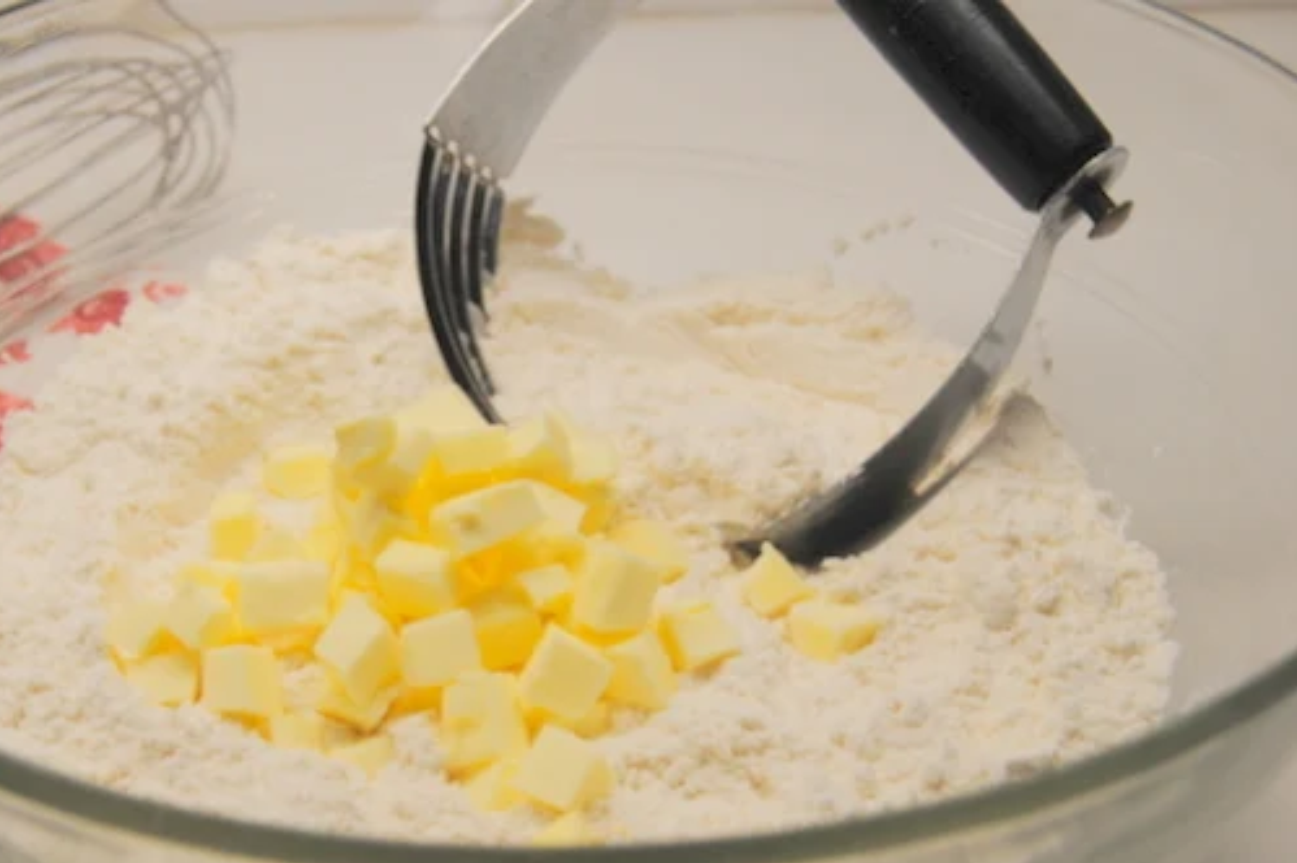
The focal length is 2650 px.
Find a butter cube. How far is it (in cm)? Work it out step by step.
Location: (487, 518)
Opposite edges: (432, 531), (539, 502)
Size in pixels = √((539 − 432)² + (531 − 502)²) = 111 px
Physical size ≈ 1.6 cm
Depth = focal length × physical size ÷ size in pixels = 2650 × 1.6 ÷ 111 = 38.2 cm
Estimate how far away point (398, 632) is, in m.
0.39
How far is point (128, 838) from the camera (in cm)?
29.6
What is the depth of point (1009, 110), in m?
0.39
